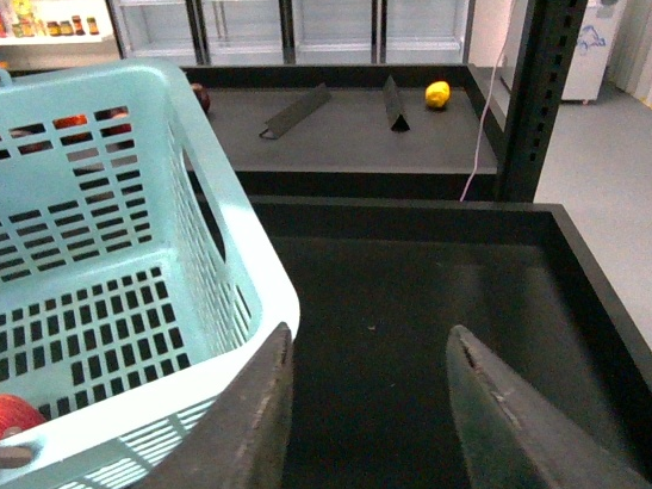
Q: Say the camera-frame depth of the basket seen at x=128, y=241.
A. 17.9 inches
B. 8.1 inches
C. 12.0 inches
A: A. 17.9 inches
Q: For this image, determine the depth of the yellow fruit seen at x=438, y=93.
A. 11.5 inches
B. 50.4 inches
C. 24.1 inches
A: B. 50.4 inches
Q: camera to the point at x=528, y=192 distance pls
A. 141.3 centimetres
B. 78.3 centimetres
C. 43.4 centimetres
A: B. 78.3 centimetres
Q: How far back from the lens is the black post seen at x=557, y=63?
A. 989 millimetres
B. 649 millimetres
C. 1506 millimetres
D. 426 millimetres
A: B. 649 millimetres
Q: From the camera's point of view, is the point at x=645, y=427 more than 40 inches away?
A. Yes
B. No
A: B. No
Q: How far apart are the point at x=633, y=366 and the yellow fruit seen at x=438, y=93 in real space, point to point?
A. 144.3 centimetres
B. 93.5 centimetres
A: B. 93.5 centimetres
